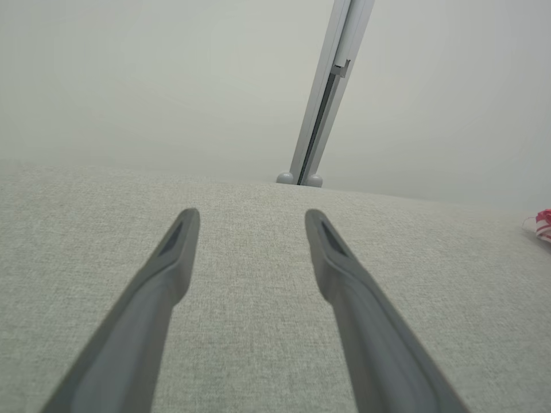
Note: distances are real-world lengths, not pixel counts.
- straight-line distance point (530,200) to point (5,219): 1.174 m
- point (5,219) z distance from camera: 0.219 m
- farther from camera (point (431,238) vs point (530,200)): Point (530,200)
- range to point (538,263): 0.317 m
- camera-to-point (458,20) distance: 0.544 m
- point (369,292) → point (458,20) length: 0.702 m
